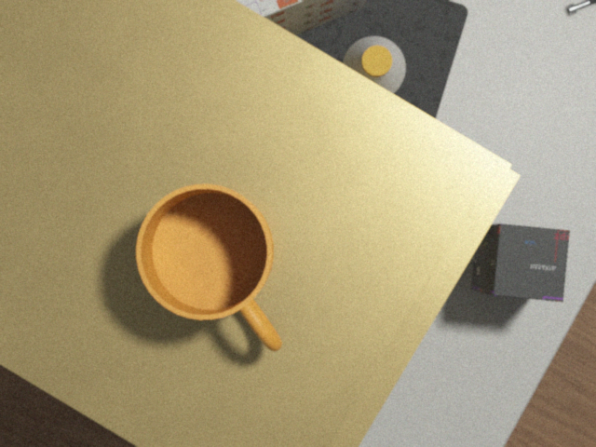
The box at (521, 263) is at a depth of 4.9 feet.
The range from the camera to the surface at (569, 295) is 5.5 feet.
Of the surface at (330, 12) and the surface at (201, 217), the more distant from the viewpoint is the surface at (330, 12).
